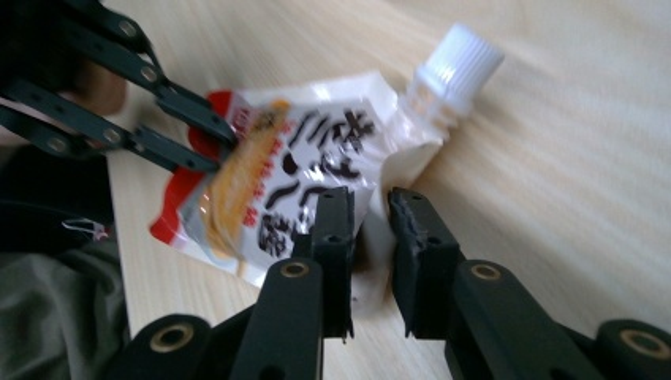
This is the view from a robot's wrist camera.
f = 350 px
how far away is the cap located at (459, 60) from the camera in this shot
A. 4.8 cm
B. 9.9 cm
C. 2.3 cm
B.
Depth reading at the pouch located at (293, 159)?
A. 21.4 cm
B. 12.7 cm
B.
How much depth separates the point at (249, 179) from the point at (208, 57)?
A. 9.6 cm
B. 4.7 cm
A.
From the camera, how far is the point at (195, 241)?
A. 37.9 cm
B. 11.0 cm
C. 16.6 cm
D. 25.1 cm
C.
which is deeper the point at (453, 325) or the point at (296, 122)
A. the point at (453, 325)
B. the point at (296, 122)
B.
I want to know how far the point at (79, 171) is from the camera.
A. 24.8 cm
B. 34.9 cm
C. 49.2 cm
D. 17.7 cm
C.
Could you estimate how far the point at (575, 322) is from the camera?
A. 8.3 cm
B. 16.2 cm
A.
